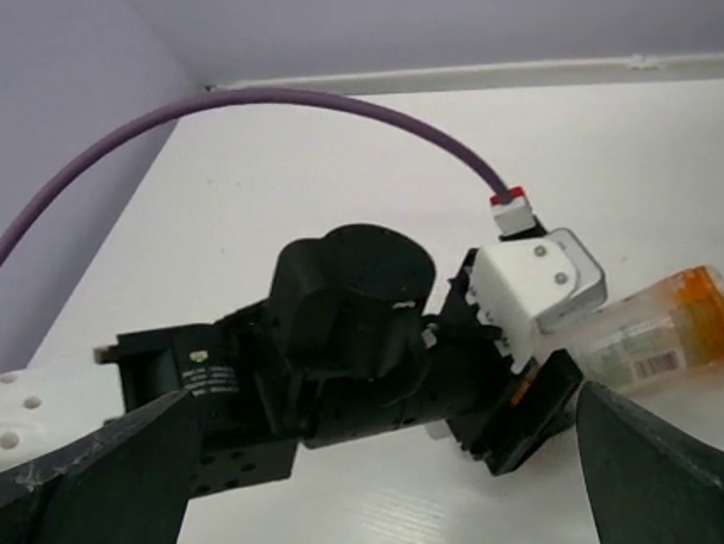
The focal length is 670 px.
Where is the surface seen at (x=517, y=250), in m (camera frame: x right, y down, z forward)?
(0.077, -0.010, 0.327)

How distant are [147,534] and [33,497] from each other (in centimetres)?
3.6

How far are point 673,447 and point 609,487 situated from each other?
1.01 inches

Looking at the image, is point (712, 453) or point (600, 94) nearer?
point (712, 453)

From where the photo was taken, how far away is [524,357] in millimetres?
336

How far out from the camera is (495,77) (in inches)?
28.34

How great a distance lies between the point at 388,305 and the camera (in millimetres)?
280

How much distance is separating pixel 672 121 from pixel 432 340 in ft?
1.208

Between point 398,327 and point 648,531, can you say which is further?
point 398,327

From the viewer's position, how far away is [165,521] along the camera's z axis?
130 millimetres

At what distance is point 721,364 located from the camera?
0.433 m

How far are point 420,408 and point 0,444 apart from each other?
7.41 inches

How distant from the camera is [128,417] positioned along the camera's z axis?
126 mm

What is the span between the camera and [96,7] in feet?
2.805

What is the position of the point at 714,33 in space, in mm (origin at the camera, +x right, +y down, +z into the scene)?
(314, -213, 587)

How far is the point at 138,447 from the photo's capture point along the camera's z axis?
118 millimetres

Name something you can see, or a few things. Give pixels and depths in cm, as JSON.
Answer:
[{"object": "bottle", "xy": [663, 328], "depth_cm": 40.0}]

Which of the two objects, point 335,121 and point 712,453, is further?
point 335,121
